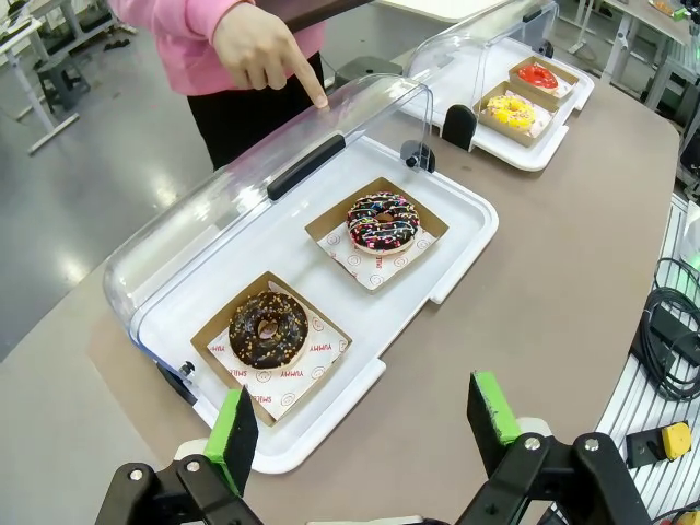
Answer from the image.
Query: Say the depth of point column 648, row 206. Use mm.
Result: 569
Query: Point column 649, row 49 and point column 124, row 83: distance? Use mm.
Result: 4802
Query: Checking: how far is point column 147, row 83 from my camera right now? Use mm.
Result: 2492
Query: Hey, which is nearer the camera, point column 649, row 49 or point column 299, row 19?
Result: point column 299, row 19
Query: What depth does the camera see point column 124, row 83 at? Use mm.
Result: 2534
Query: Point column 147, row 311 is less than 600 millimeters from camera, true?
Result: Yes
